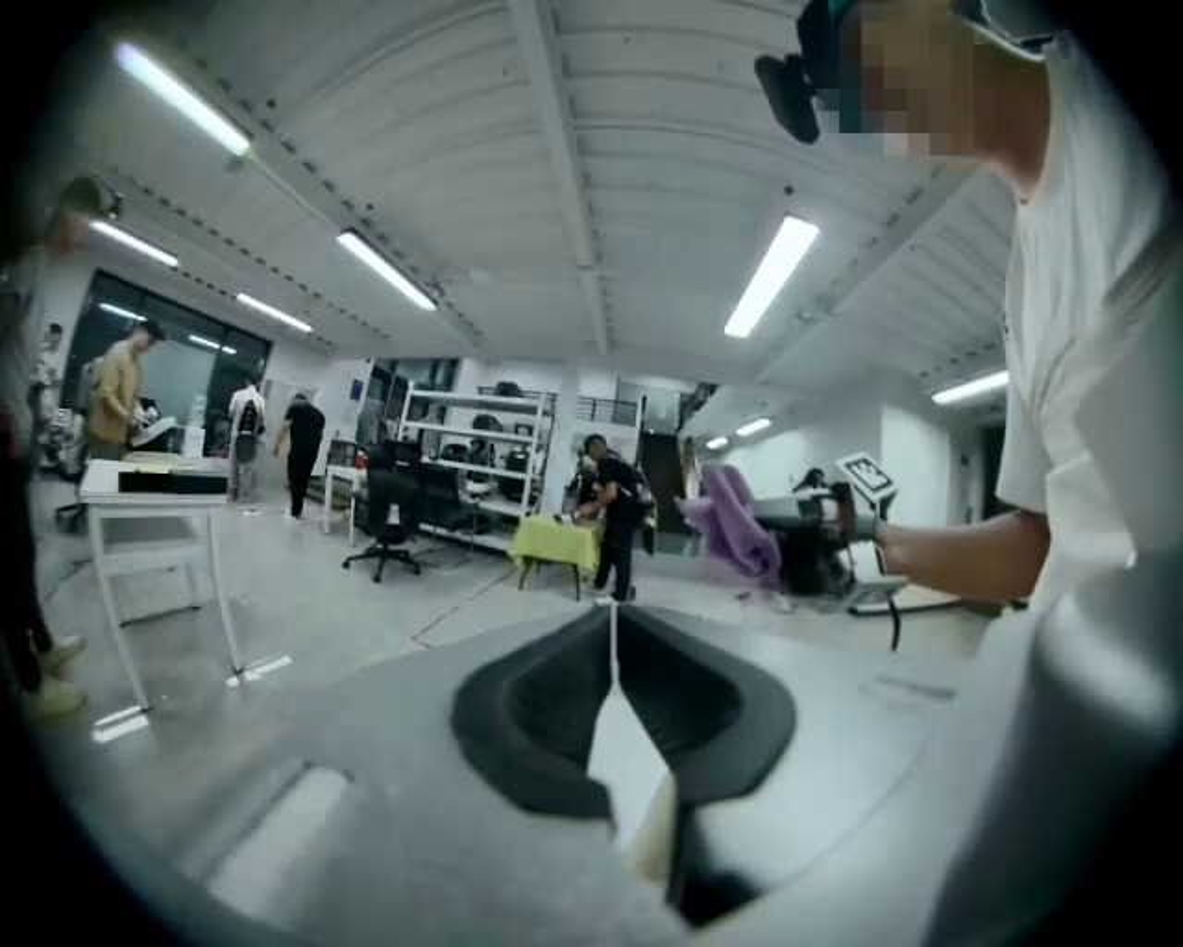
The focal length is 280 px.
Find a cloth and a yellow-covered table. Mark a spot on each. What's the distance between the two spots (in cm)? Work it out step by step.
Cloth: pixel (732, 528), depth ≈ 24.9 cm
Yellow-covered table: pixel (551, 542), depth ≈ 239.2 cm
Offset in the image plane ≈ 86.6 cm
Depth offset = 239.2 - 24.9 = 214.3 cm
Total distance = √(offset in the image plane² + depth offset²) = √(86.6² + 214.3²) = 231.1 cm
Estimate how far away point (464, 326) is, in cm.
341.6
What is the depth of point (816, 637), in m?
1.945
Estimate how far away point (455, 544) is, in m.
3.252
